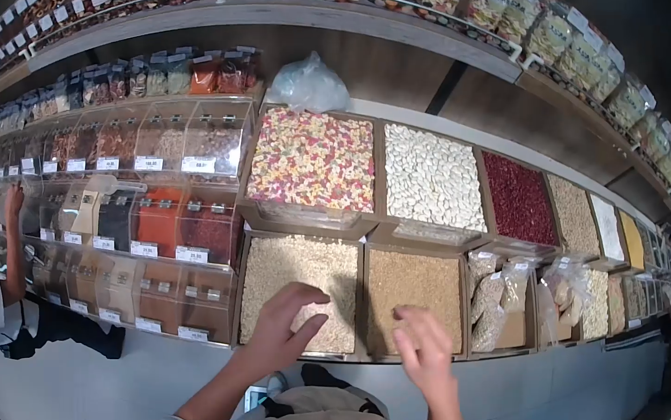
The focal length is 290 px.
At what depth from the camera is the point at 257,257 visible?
30.41 inches

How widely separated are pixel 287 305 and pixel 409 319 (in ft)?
0.501

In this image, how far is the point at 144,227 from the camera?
75.4 cm

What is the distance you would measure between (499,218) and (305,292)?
0.683 meters

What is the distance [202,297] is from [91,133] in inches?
32.13

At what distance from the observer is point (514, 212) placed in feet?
2.522

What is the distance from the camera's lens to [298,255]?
775mm

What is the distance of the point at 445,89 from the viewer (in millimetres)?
820

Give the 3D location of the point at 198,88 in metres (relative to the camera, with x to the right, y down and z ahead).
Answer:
(-0.409, -0.384, 0.741)

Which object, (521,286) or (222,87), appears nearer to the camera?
(222,87)

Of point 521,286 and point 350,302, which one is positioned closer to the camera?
point 350,302

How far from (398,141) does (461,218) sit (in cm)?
28.1

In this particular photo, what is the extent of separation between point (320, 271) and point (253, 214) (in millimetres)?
240

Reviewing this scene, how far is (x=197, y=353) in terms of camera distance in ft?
3.958

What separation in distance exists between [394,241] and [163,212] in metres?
0.690

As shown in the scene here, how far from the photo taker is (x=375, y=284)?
79.8 centimetres

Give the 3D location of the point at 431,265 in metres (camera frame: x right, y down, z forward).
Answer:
(0.306, 0.168, 0.852)

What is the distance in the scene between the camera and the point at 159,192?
0.769 meters

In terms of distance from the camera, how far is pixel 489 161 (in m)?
0.831

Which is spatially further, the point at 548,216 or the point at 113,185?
the point at 548,216

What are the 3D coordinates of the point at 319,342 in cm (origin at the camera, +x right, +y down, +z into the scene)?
(-4.2, 35.1, 69.9)
